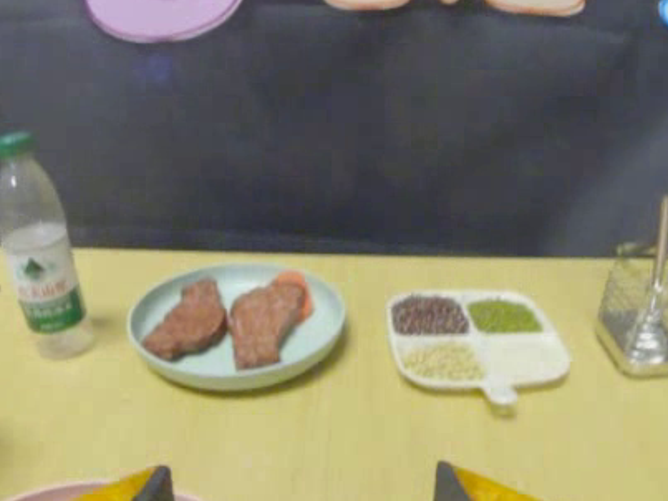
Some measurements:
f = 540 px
How far does point (576, 170) sit from point (143, 385) (centimeters)? Digits only.
Answer:
65.8
Which is the more distant of point (635, 375) and point (9, 317)?
Answer:
point (9, 317)
From the camera, how far is point (393, 342) (centimeters)? Digits only.
Answer:
50.1
From the viewpoint of this shot, is point (312, 30) under 170 cm away? Return a boolean.
Answer:
true
Tell me how far into the scene point (217, 47) sits, measured from the camera. Answer in centimeters. Digits only.
Answer:
72.3
Given point (576, 170) and point (143, 385), return the one farther from the camera.
Answer:
point (576, 170)
how far between point (217, 47) and point (9, 317)
Answer in centimeters. Digits only.
Answer:
50.6
